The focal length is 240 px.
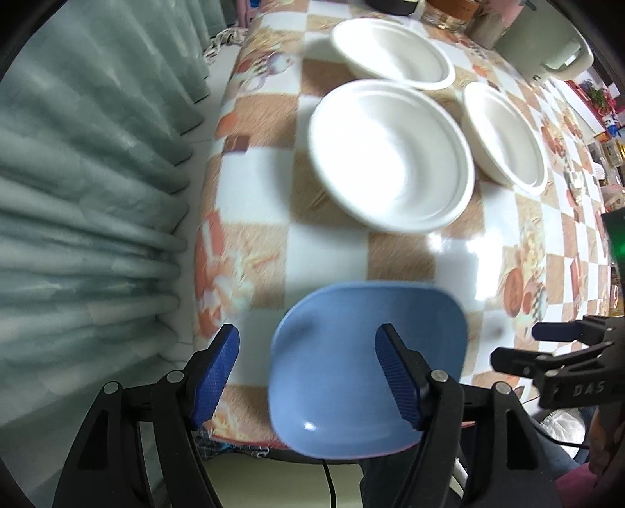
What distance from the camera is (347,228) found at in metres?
0.157

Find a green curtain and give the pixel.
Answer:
(86, 195)

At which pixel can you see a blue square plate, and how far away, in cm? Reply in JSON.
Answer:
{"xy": [363, 367], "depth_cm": 14.7}

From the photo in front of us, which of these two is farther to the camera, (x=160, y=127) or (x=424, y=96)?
(x=160, y=127)

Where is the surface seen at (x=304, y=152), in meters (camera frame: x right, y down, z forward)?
(-0.003, -0.082, 0.160)

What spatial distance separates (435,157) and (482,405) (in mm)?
174

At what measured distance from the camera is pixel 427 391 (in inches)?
2.46

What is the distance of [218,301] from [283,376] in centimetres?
6.6

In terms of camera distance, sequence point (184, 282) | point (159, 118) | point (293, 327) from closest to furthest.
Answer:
1. point (293, 327)
2. point (159, 118)
3. point (184, 282)

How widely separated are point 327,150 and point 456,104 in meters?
0.160

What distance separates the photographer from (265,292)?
15.6 cm

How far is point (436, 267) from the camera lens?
0.519ft

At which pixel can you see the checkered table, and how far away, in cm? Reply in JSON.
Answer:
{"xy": [328, 250], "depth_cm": 15.8}

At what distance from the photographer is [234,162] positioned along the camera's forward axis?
16.0 cm

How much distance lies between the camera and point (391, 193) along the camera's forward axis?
6.35 inches

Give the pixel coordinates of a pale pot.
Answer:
[547, 43]

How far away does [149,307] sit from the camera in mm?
484

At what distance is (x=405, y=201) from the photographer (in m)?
0.157

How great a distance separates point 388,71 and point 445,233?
0.168 meters

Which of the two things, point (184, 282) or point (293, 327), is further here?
point (184, 282)

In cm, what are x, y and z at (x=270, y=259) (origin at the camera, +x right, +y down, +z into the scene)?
(-2.5, -0.4, 15.7)
